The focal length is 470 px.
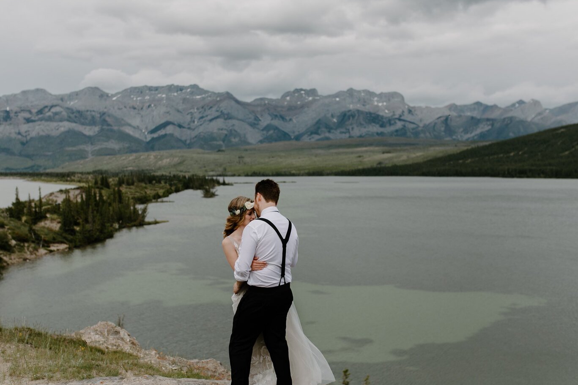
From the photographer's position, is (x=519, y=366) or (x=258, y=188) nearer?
(x=258, y=188)

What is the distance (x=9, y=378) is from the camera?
331 inches

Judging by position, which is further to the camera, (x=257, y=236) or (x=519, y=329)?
(x=519, y=329)

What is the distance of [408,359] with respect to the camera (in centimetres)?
1786

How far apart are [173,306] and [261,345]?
18512 millimetres

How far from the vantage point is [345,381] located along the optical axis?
43.2 feet

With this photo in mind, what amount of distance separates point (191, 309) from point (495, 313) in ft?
49.9

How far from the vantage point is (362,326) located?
2167 cm

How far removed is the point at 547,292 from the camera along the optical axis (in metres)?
26.8

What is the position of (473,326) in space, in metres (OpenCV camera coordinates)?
(8.46, 6.15, 21.48)

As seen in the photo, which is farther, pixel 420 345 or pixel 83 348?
pixel 420 345

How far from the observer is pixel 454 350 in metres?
18.7

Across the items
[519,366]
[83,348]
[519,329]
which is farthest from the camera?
[519,329]

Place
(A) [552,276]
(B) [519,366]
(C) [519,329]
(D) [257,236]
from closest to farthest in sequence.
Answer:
1. (D) [257,236]
2. (B) [519,366]
3. (C) [519,329]
4. (A) [552,276]

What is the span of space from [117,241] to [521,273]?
123 ft

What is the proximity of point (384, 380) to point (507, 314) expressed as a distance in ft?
33.6

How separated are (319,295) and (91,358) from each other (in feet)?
55.8

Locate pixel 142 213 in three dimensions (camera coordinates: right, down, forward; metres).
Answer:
(-19.88, 2.90, 62.64)

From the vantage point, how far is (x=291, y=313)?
7122 mm

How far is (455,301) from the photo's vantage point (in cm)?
2530

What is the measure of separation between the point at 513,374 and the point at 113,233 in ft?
147

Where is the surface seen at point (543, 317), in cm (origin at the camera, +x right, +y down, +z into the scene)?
(1221, 600, 2253)

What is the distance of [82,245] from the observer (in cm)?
4483
